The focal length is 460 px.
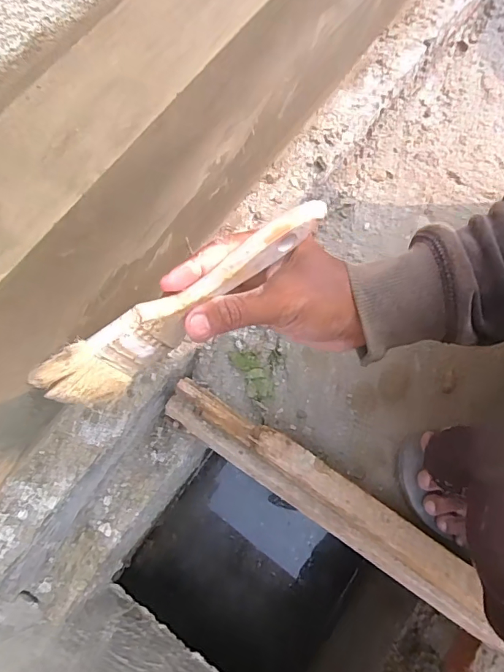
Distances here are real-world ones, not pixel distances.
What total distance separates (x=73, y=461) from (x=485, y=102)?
2.218 ft

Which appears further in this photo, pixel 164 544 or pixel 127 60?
pixel 164 544

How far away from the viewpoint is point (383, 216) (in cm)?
56.6

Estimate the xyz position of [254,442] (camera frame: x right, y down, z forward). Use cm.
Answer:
(0.2, 10.3, 44.1)

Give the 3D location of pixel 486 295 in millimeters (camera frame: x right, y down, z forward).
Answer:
(148, -26, 290)

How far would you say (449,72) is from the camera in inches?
24.53

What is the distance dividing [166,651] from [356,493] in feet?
1.156

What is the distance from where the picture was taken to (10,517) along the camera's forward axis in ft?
1.397

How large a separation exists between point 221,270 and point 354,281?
0.279 ft

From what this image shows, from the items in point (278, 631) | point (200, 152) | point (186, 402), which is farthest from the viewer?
point (278, 631)

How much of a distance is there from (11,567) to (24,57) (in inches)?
16.61

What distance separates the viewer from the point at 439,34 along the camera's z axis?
1.867 ft

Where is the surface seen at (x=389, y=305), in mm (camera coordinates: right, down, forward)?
(88, -19, 293)

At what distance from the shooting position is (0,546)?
41.8 cm

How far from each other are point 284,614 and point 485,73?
0.983 metres

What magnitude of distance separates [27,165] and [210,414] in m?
0.269

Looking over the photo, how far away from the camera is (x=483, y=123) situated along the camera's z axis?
60.8 centimetres

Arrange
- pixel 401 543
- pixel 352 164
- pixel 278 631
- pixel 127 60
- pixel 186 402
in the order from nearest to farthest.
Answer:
pixel 127 60, pixel 401 543, pixel 186 402, pixel 352 164, pixel 278 631

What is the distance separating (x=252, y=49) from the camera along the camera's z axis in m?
0.340

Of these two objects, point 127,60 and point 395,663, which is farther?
point 395,663

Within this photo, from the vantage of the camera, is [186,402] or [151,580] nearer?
[186,402]

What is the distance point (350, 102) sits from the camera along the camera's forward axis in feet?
1.763

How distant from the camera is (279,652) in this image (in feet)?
2.765
